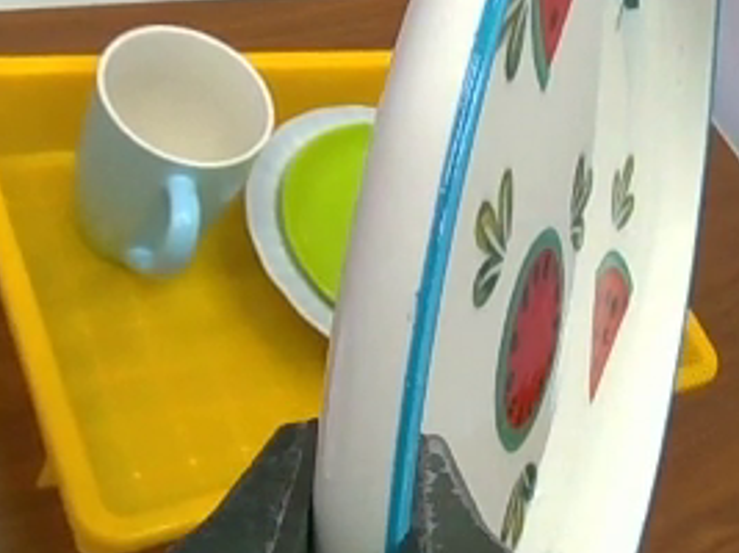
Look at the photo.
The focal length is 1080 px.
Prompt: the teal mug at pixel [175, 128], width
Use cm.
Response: 7.5 cm

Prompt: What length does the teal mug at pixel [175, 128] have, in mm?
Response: 117 mm

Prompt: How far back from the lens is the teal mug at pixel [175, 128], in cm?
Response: 50.7 cm

